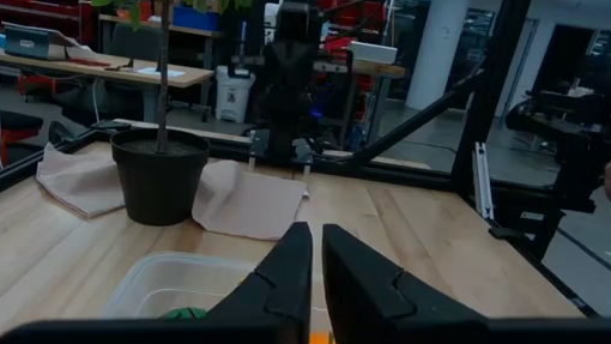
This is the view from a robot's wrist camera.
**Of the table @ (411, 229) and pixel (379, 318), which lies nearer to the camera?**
Going with pixel (379, 318).

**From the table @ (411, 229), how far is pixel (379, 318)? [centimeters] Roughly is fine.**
56 cm or so.

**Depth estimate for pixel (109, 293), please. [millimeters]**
Roughly 344 mm.

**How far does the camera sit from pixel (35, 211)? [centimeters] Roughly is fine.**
45 cm, roughly.

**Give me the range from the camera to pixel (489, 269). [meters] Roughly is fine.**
It's 0.52 m away.

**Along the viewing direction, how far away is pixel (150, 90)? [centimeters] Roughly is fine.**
Looks like 241 cm.

